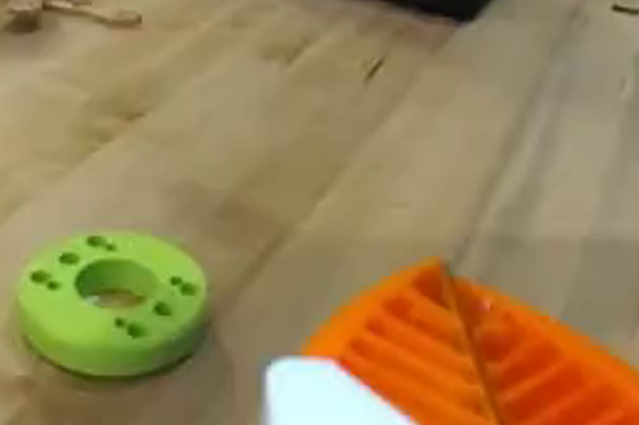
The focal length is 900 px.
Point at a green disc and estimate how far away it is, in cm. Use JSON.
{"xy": [113, 287], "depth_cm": 44.0}
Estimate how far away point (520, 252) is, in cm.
50.8
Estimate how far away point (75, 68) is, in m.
0.649
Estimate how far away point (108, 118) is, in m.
0.594
